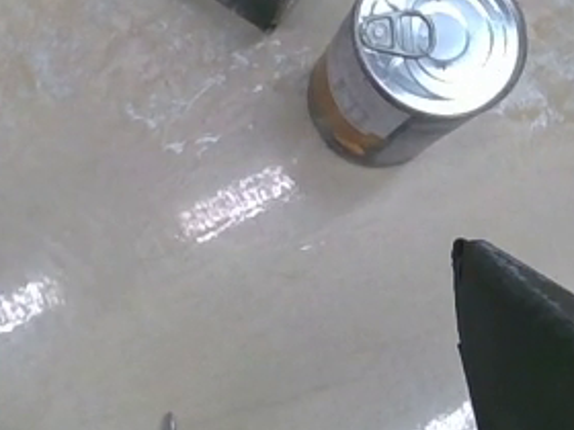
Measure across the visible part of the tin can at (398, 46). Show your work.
Real size ≈ 6.6 cm
Edges: (355, 4), (470, 118)
Size in the image = √((470 - 355)² + (118 - 4)²) = 162 px
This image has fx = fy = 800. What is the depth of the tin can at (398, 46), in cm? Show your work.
Depth = focal length × real size / size in the image = 800 × 6.6 / 162 = 32.6 cm
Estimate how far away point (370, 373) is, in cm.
39.8
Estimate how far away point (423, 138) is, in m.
0.362
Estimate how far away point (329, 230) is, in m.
0.413
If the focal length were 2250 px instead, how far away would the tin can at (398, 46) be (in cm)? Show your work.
Depth = focal length × real size / size in the image = 2250 × 6.6 / 162 = 91.7 cm
